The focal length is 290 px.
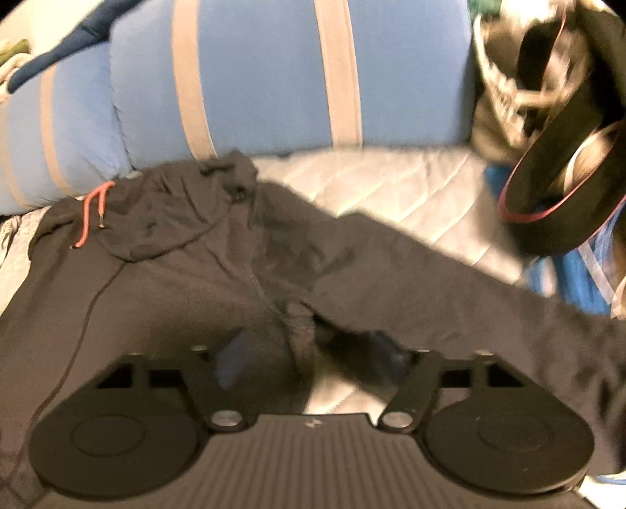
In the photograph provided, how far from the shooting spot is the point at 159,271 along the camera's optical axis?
0.291 metres

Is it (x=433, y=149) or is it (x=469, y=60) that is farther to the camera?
(x=433, y=149)

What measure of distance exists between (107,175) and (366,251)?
0.518 meters

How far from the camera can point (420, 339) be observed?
0.202 metres

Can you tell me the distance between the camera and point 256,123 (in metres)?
0.382

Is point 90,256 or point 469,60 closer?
point 469,60

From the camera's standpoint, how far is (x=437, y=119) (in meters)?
0.340

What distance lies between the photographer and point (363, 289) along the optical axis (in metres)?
0.232

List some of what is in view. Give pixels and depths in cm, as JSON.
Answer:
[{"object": "dark grey hoodie", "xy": [188, 270], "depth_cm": 28.6}, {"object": "orange drawstring", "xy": [86, 214], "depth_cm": 33.9}]

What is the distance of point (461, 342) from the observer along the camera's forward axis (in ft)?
0.637

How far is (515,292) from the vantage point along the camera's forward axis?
205 mm

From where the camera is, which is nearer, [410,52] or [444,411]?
[444,411]

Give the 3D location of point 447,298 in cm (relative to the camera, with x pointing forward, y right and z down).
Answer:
(21.7, 11.0, 2.6)

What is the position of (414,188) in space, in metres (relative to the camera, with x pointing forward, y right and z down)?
(0.323, 0.123, -0.092)

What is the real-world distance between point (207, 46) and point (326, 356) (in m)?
0.435

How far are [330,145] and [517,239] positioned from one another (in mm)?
277

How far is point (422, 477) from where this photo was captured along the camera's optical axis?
38 millimetres

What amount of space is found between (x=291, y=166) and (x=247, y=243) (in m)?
0.132
